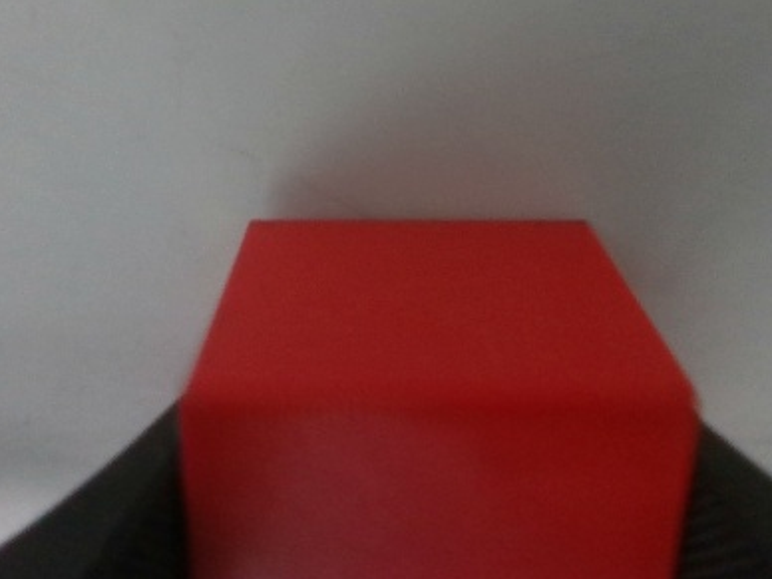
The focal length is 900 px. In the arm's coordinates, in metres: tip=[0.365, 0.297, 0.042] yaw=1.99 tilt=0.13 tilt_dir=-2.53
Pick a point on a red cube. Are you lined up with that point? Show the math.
Red cube: at (432, 371)
Where the gripper would land: (413, 398)
Gap right in the image ≈ 0.001 m
Gap up in the image ≈ 0.024 m
Image right, in the arm's axes = (cos(yaw), sin(yaw)) = (cos(1.99), sin(1.99)) = (-0.407, 0.913)
Image up, in the arm's axes = (-sin(yaw), cos(yaw)) = (-0.913, -0.407)
Move = gap right * image right + gap up * image up = 0.001 * (-0.407, 0.913) + 0.024 * (-0.913, -0.407) = (-0.022, -0.009) m
Target = tip + move = (0.365, 0.297) + (-0.022, -0.009) = (0.343, 0.288) m
Distance to move = sqrt((-0.022)^2 + (-0.009)^2) = 0.024 m
Lined up (within 0.02 m)? 0.024 >= 0.02, so no
